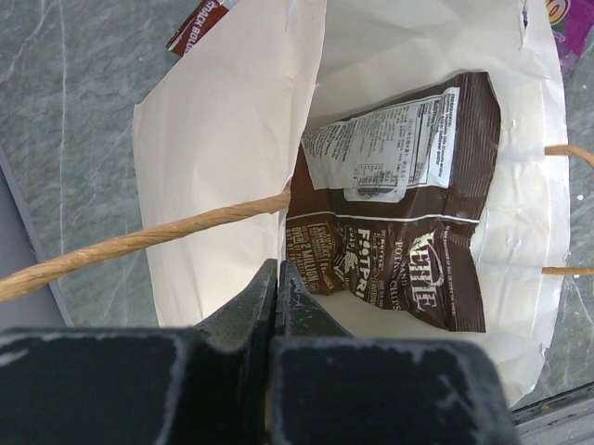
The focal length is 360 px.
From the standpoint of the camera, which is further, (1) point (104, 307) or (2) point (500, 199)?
(1) point (104, 307)

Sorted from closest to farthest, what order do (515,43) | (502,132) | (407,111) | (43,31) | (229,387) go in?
(229,387) < (515,43) < (502,132) < (407,111) < (43,31)

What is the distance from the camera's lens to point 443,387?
0.102ft

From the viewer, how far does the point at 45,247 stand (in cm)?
41.9

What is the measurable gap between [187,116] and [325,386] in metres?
0.210

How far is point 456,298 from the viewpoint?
9.00 inches

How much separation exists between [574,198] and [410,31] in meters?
0.354

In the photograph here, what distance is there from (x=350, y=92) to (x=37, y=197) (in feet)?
1.225

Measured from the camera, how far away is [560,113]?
0.208 metres

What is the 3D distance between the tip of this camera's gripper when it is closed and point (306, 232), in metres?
0.157

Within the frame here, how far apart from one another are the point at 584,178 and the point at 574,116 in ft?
0.248

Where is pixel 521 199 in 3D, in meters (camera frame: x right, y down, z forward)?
(0.141, -0.016, 0.225)

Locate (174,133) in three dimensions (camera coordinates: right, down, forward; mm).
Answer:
(-78, -59, 232)

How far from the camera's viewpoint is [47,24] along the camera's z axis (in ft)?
1.332

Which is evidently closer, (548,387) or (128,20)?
(128,20)

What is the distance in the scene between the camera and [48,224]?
0.417 metres

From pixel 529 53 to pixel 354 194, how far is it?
0.425 feet

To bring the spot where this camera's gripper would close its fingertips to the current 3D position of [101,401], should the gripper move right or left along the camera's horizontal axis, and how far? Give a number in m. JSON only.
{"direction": "left", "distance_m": 0.018}

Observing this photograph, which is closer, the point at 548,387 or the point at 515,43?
the point at 515,43

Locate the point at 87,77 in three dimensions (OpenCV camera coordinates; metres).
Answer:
(-0.238, -0.168, 0.410)

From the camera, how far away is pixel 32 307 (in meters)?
0.421

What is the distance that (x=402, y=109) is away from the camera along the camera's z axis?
24.3cm

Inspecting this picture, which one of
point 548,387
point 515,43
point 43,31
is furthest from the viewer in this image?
point 548,387

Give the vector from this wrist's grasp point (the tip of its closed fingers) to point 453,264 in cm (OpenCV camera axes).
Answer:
(10.0, 0.7, 8.3)

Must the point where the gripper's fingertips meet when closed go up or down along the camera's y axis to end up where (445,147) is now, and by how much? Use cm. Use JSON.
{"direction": "up", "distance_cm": 6.5}

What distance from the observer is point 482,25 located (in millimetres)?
197

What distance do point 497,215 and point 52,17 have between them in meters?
0.496
